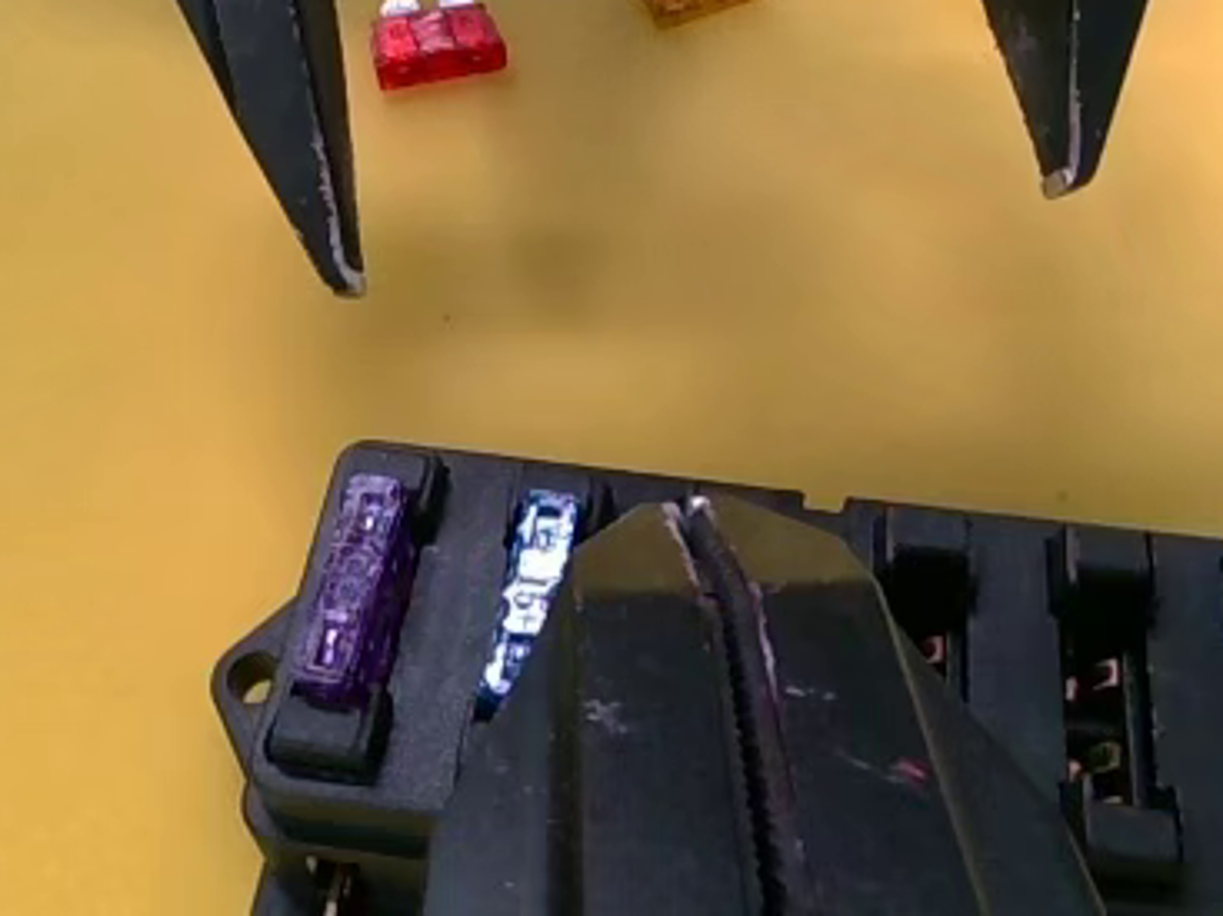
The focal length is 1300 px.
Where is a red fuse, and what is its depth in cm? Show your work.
Pixel: (421, 44)
Edges: (374, 48), (495, 24)
Size in the image = √((495 - 374)² + (48 - 24)²) = 123 px
Actual size ≈ 1.8 cm
Distance = focal length × actual size / size in the image = 1300 × 1.8 / 123 = 19.0 cm
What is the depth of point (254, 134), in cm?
12.2
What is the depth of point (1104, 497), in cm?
15.2
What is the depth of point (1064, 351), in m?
0.16
